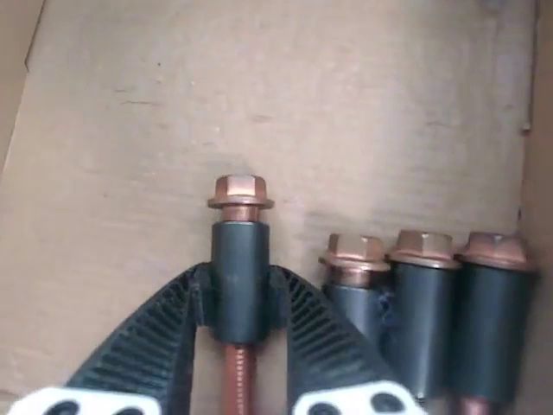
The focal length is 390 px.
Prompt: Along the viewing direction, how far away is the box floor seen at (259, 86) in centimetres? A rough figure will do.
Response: 15 cm

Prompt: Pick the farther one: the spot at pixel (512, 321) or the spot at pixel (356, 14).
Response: the spot at pixel (356, 14)

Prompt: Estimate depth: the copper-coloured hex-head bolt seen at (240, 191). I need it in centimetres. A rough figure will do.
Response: 12 cm

